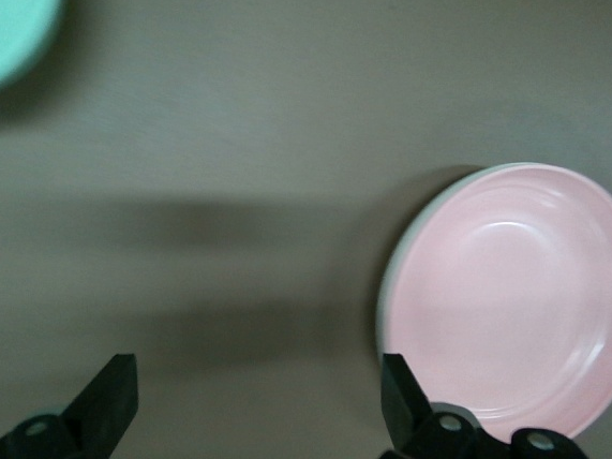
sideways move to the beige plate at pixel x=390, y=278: Right: 3in
